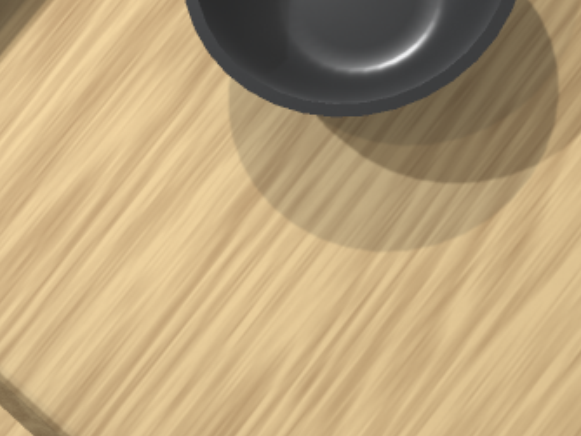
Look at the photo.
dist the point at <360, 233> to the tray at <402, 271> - 14 mm
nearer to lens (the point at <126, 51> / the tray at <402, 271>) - the tray at <402, 271>
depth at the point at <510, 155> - 177 mm
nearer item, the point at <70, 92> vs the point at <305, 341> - the point at <305, 341>
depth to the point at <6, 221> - 200 mm
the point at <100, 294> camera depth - 190 mm
